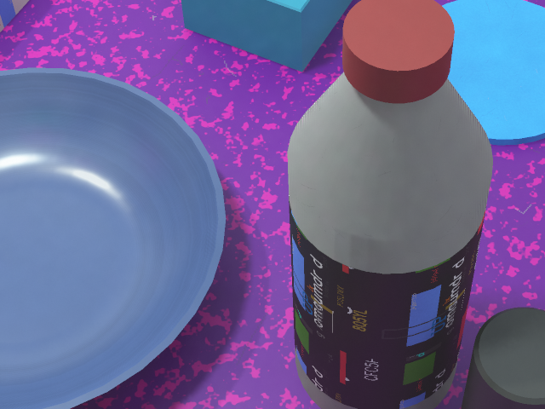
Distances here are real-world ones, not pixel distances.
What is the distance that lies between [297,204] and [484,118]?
19.2cm

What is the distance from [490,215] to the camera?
505mm

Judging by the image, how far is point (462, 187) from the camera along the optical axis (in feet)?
1.142

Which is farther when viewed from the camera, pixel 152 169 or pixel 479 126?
pixel 152 169

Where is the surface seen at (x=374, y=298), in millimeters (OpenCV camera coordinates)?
(32, 29, 374)

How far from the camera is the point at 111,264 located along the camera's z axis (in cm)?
49.2

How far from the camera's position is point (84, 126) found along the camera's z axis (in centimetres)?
52.2

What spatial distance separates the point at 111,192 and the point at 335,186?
0.616 feet

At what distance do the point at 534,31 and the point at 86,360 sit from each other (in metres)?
0.260

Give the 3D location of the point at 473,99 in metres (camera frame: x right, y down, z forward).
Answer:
(0.090, -0.047, 0.538)

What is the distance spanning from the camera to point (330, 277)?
1.230 feet

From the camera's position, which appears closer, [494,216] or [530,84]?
[494,216]

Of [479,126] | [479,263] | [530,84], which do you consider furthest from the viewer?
[530,84]

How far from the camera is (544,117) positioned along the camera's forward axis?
530 millimetres

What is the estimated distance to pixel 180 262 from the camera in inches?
18.86

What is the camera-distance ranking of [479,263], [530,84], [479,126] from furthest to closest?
[530,84], [479,263], [479,126]

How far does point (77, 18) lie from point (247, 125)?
0.360 ft

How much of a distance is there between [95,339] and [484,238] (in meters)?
0.165

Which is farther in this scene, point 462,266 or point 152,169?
point 152,169

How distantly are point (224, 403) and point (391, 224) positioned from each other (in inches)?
5.60

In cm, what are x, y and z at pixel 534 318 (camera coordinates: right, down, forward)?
(8.5, 3.7, 38.9)

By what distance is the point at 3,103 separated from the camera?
1.719ft

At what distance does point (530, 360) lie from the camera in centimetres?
38.0
